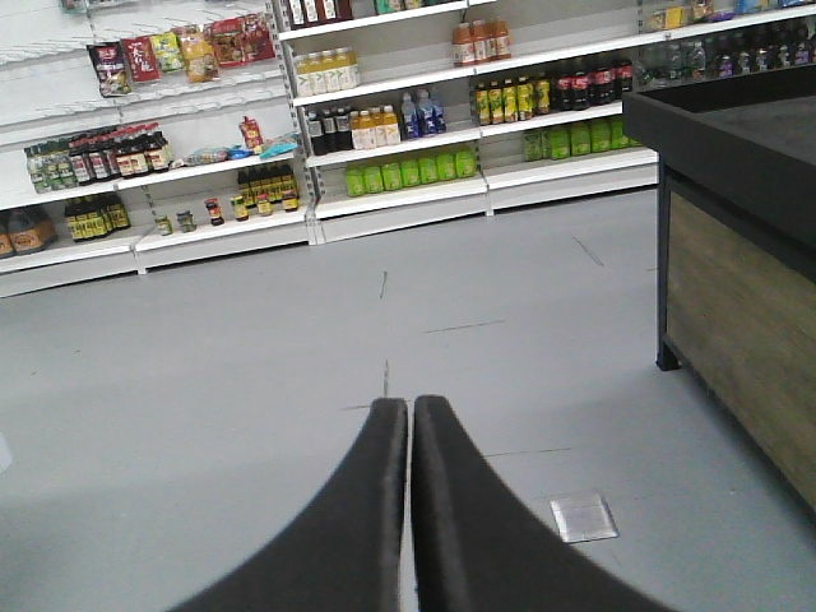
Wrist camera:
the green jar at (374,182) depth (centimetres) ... 336.7
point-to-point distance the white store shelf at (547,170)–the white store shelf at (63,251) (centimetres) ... 258.2
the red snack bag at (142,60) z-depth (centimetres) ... 323.7
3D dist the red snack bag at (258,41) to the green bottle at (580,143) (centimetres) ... 175.9
